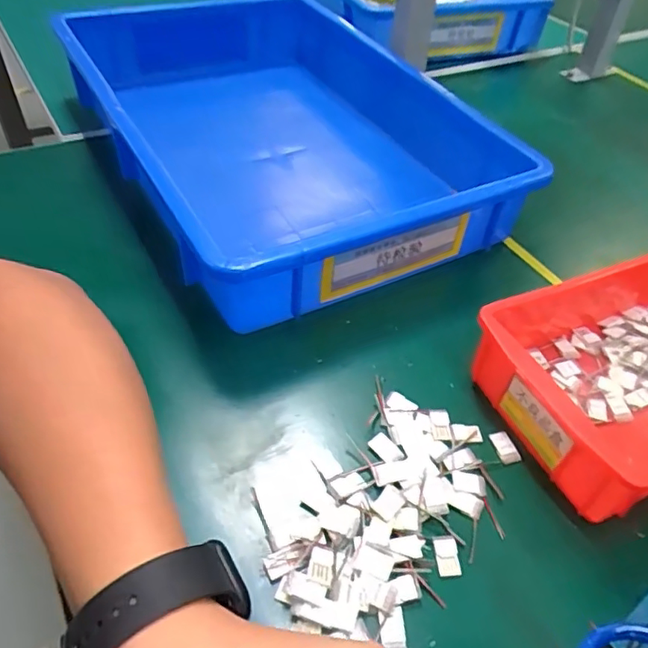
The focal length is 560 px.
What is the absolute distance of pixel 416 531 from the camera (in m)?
0.298

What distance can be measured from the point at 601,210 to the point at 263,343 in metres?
0.563

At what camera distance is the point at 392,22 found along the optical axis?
64.7 centimetres

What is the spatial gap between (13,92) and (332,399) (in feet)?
3.775

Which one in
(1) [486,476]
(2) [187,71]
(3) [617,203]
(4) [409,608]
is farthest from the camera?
(3) [617,203]

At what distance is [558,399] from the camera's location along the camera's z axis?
296 mm

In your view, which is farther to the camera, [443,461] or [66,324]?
[443,461]

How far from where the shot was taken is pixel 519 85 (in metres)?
0.753

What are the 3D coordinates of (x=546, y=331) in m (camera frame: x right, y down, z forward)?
(0.158, 0.005, 0.390)

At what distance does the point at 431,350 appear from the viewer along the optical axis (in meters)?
0.394

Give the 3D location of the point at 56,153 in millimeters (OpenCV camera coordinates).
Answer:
(-247, -158, 533)

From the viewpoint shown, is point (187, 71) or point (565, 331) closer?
point (565, 331)

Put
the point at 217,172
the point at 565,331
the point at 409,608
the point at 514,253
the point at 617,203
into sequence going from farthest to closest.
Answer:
the point at 617,203
the point at 217,172
the point at 514,253
the point at 565,331
the point at 409,608

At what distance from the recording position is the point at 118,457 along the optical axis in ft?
0.871

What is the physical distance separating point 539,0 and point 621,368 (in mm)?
595

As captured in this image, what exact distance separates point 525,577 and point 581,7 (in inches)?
32.53

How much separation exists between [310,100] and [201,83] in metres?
0.141

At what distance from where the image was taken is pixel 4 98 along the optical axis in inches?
47.62

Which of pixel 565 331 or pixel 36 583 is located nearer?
pixel 565 331

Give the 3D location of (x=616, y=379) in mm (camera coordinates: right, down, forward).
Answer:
(200, 38, 375)

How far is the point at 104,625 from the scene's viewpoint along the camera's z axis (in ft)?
0.676

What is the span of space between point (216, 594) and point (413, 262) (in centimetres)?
28.0

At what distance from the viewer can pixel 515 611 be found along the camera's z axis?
0.280 meters
